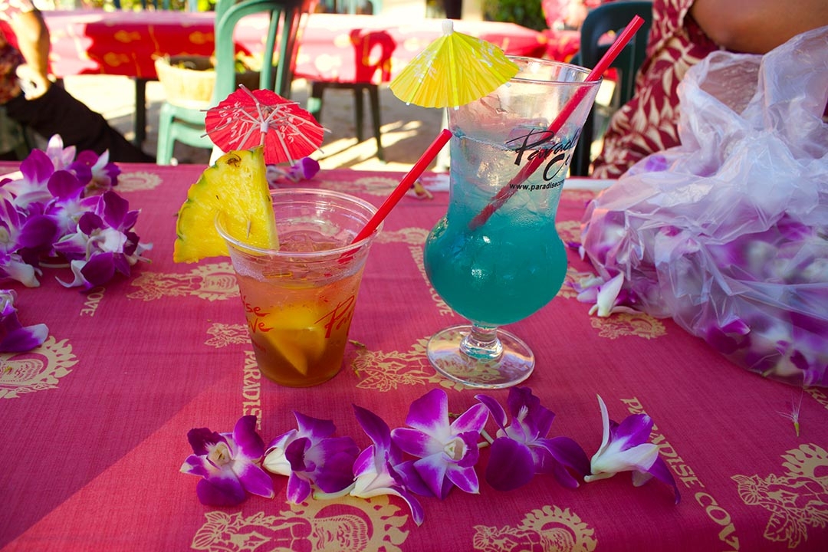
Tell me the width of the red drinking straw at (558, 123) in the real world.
Just about 0.006 m.
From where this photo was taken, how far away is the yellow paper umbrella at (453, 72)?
About 0.523 m from the camera.
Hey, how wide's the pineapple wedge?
0.068 m, roughly.
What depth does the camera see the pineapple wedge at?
Looks like 0.550 m.
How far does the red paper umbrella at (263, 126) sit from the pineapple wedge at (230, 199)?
About 0.057 m apart.
